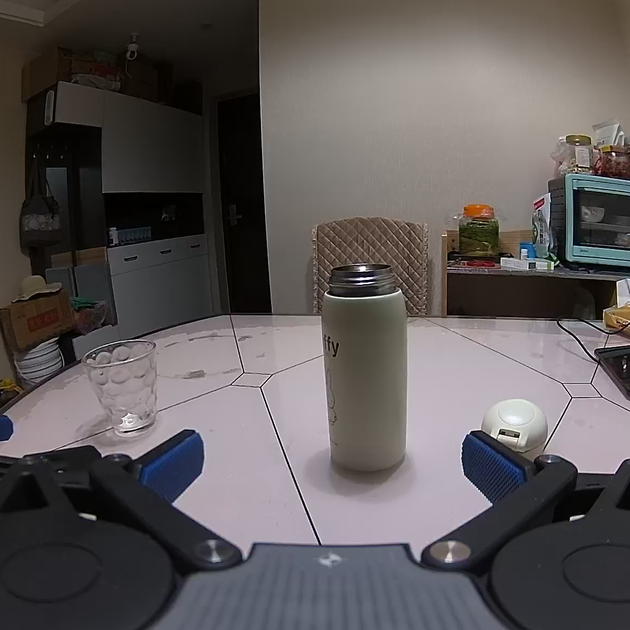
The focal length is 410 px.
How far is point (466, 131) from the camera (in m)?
1.34
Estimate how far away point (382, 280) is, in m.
0.29
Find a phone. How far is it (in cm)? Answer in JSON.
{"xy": [628, 366], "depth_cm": 45.4}
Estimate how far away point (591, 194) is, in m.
1.04
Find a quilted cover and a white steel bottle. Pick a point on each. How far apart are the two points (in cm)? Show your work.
Quilted cover: at (358, 239), depth: about 143.3 cm
White steel bottle: at (364, 320), depth: about 28.9 cm
Gap across the image: about 34.3 cm
Depth gap = 143.3 - 28.9 = 114.4 cm
Total distance = sqrt(gap across the image^2 + depth gap^2) = sqrt(34.3^2 + 114.4^2) = 119.4 cm
